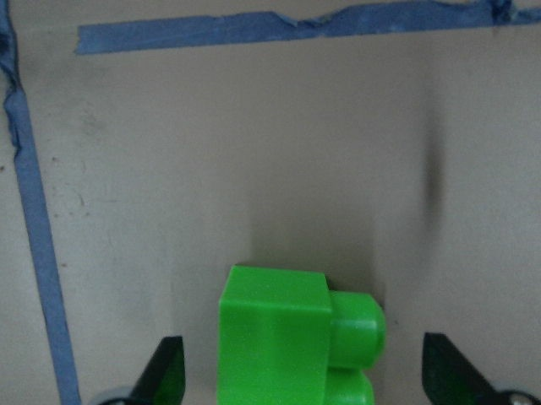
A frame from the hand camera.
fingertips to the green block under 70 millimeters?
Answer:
Yes
